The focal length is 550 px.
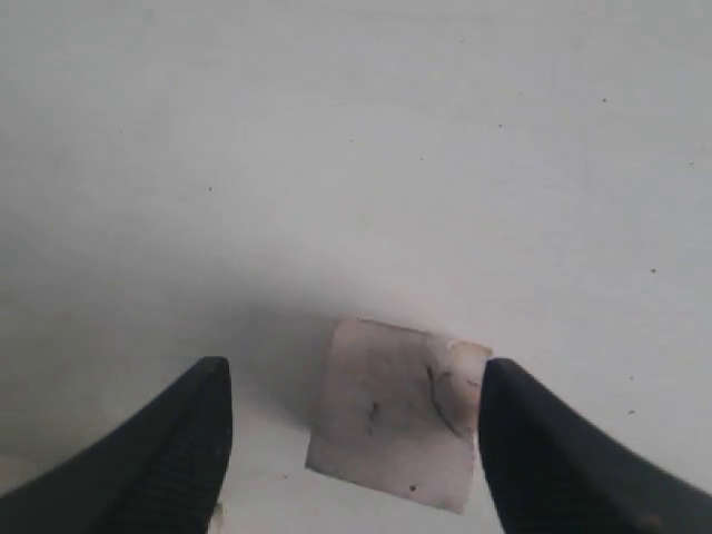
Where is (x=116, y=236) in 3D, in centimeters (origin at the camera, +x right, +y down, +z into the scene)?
(-8.4, -0.3, 19.4)

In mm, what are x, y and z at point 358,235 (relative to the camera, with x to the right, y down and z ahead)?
(1, -4, 185)

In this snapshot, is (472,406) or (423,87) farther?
(423,87)

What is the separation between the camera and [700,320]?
0.17m

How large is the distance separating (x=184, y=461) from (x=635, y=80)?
0.18 metres

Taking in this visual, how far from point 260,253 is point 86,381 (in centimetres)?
7.1

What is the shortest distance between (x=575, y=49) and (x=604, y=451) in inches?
6.11

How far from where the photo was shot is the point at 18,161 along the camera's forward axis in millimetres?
206

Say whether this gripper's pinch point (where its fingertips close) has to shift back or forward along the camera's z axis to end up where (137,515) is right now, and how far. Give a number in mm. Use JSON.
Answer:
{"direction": "back", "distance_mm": 49}

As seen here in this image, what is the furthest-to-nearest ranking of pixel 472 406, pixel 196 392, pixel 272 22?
1. pixel 272 22
2. pixel 472 406
3. pixel 196 392

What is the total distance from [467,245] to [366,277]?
0.04m

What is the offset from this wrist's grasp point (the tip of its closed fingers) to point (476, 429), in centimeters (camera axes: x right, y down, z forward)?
(2.6, 0.8, 0.5)

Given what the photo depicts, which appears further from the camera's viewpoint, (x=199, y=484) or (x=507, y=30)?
(x=507, y=30)

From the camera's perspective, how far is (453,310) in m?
0.18

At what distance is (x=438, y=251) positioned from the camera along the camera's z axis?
181 mm

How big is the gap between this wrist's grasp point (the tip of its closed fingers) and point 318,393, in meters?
0.06

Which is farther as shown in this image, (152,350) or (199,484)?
(152,350)

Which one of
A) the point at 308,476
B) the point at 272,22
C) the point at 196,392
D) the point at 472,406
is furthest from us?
the point at 272,22

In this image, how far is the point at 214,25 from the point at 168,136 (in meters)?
0.05

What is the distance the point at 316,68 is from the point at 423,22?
0.139 ft

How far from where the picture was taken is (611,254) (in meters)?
0.18

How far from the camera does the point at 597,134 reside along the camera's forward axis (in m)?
0.18

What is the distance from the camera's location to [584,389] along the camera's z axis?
16.8 cm

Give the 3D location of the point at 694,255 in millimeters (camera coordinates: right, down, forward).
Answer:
(107, 3, 174)

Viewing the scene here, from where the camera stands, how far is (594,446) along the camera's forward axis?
8.3 cm

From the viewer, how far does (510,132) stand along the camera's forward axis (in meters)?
0.19

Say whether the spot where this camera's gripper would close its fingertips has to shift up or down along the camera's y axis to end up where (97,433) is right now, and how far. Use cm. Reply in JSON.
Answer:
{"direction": "down", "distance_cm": 2.7}
